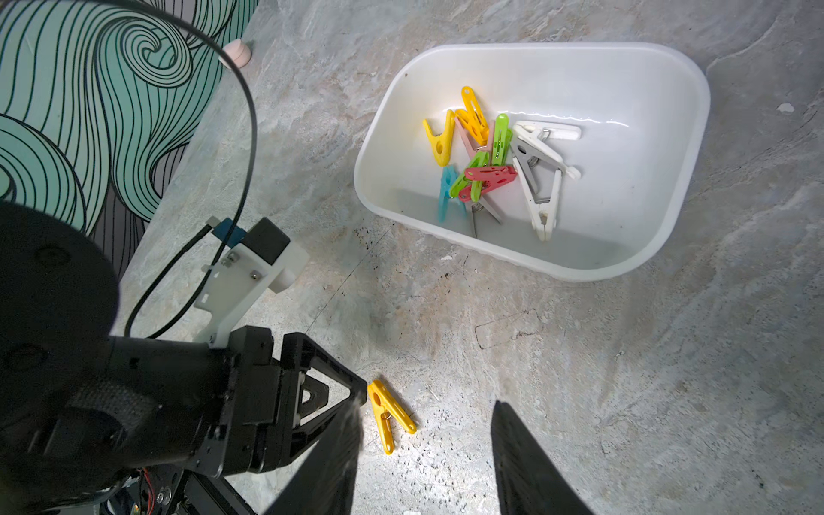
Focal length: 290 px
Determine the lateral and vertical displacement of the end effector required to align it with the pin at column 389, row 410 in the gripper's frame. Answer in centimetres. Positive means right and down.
-2.7, 13.9

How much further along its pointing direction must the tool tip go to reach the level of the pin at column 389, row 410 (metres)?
0.107

